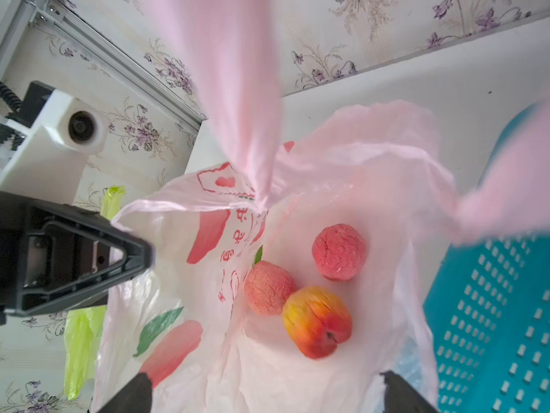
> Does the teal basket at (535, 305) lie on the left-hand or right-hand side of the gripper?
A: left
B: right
B
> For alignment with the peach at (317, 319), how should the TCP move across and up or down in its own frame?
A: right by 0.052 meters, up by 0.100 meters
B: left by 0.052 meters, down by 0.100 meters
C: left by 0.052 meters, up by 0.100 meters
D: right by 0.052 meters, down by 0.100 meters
D
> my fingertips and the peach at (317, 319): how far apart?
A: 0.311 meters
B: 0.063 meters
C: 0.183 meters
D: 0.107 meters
C
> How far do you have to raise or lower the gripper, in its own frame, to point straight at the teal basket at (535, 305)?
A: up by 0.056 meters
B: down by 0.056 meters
B
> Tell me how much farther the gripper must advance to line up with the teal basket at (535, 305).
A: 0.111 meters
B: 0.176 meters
A
